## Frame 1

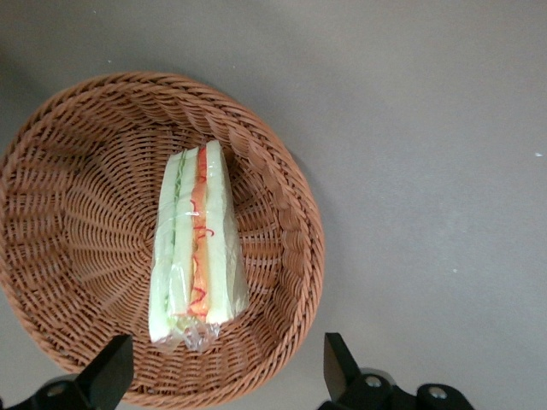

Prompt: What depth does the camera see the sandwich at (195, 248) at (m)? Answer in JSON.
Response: {"answer_m": 0.216}

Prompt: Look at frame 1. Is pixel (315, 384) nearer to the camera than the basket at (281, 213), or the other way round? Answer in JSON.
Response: {"answer": "basket at (281, 213)"}

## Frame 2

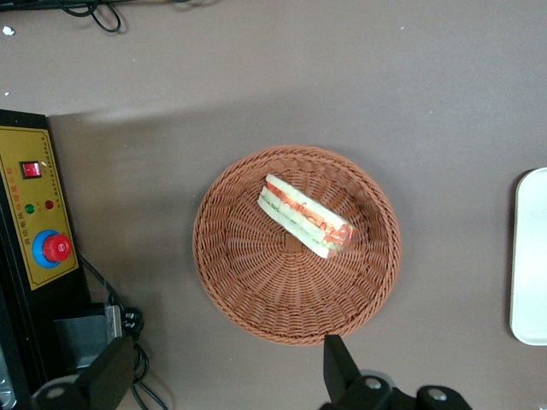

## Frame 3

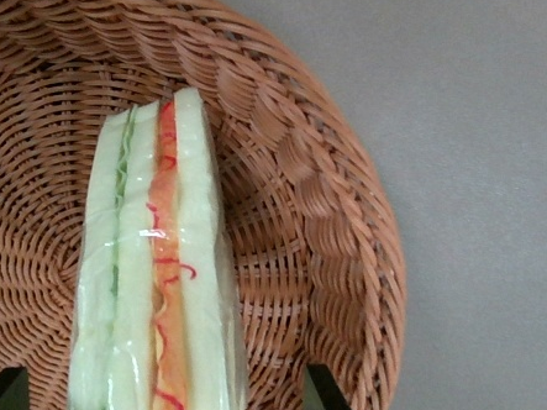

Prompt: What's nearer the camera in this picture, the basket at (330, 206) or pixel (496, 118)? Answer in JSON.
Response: {"answer": "basket at (330, 206)"}

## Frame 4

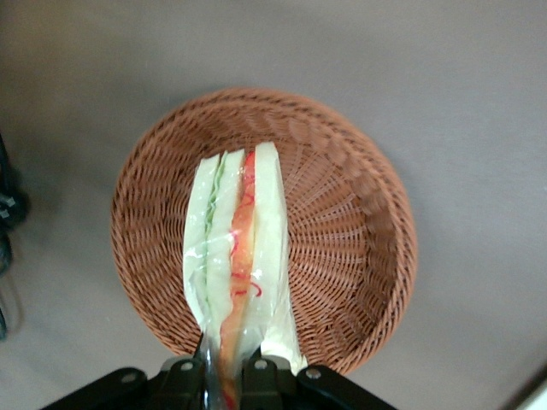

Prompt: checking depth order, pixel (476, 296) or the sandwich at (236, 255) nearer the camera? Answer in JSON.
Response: {"answer": "sandwich at (236, 255)"}

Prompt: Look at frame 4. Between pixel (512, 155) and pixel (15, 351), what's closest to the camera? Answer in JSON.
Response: {"answer": "pixel (512, 155)"}

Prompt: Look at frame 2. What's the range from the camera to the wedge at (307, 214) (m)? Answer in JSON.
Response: {"answer_m": 0.406}

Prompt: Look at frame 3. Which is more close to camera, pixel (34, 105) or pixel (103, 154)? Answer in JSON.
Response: {"answer": "pixel (103, 154)"}

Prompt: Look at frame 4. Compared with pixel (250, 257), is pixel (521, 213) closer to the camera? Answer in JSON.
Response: {"answer": false}

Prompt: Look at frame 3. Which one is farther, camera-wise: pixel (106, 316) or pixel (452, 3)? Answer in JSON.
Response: {"answer": "pixel (452, 3)"}

